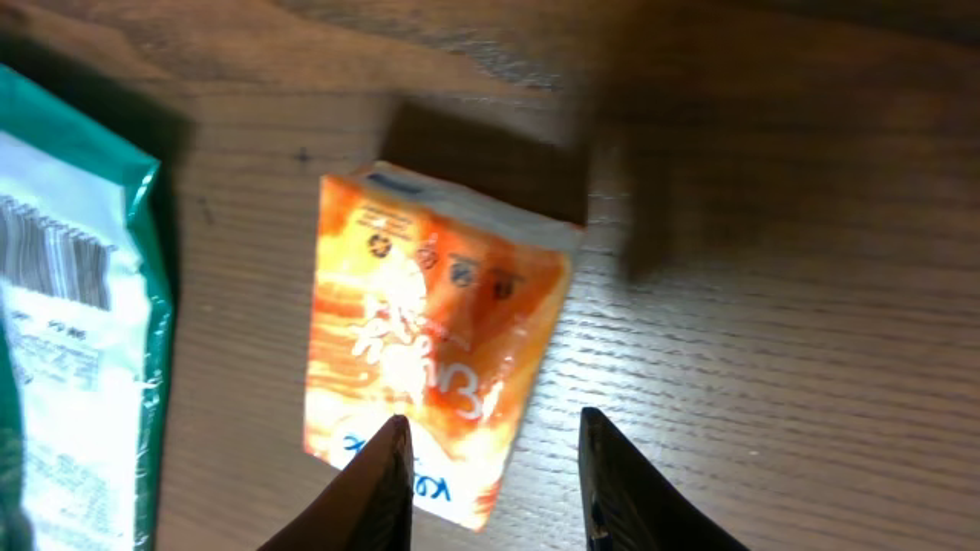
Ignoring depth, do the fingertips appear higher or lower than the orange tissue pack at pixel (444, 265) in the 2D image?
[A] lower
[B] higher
A
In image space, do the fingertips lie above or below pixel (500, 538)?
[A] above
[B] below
A
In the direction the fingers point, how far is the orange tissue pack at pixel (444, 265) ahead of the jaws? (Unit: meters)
0.012 m
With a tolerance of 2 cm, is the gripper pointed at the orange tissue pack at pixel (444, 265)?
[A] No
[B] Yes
A
